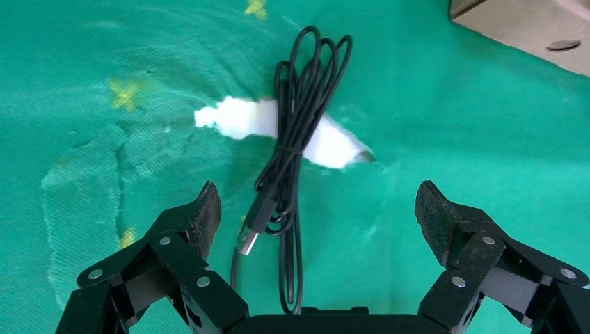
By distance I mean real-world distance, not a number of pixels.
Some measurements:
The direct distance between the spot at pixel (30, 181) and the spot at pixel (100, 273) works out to one hundred three millimetres.
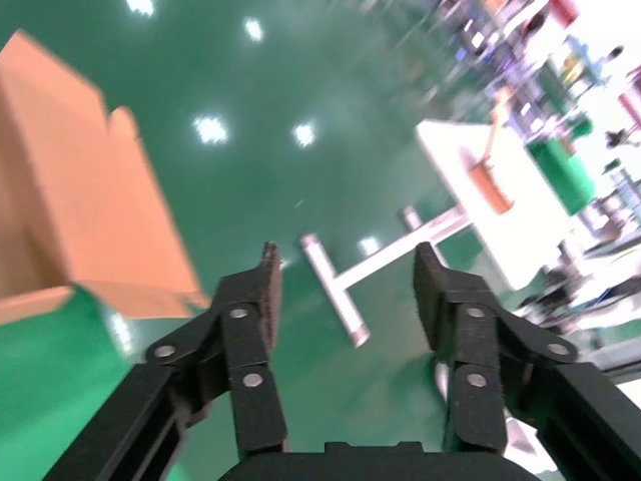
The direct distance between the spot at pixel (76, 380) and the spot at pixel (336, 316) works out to three hundred sixty-one millimetres.
